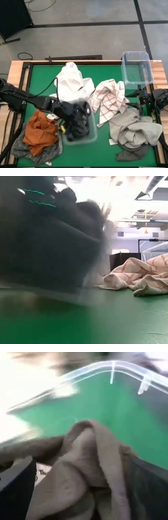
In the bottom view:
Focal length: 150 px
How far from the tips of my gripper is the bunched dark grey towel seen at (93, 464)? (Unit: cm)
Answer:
1.2
